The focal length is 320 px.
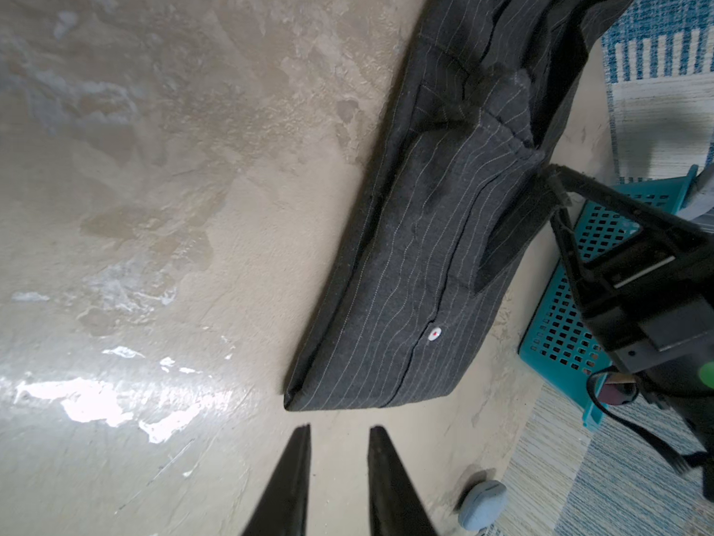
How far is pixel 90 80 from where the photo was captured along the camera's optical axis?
10.2cm

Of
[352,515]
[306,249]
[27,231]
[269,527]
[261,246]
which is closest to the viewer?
[269,527]

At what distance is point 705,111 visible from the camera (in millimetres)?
459

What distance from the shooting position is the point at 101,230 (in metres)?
0.116

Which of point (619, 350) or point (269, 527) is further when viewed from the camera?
point (619, 350)

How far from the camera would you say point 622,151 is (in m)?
0.587

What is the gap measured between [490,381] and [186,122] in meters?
0.474

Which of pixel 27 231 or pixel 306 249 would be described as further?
pixel 306 249

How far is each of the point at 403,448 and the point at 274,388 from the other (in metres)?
0.204

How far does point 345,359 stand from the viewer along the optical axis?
0.193 metres

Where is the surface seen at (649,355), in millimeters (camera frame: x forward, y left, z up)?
(168, -145, -41)

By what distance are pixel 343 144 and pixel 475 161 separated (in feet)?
0.239

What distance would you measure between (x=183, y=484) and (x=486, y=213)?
0.240 meters

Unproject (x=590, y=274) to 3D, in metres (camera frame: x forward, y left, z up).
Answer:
(0.194, -0.136, -0.003)

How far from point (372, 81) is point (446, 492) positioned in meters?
0.510

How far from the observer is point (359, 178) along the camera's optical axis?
19.5cm

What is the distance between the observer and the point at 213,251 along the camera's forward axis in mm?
147

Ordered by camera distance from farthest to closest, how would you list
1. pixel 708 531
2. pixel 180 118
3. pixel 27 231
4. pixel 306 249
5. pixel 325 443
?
pixel 708 531 → pixel 325 443 → pixel 306 249 → pixel 180 118 → pixel 27 231

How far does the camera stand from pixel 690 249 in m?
0.167

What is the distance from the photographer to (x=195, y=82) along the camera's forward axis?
12.3cm

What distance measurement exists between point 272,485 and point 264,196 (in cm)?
11.9

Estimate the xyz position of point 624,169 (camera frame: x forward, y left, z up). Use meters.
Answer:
(0.631, -0.508, 0.175)

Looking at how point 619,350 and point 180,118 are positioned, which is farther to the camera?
point 619,350
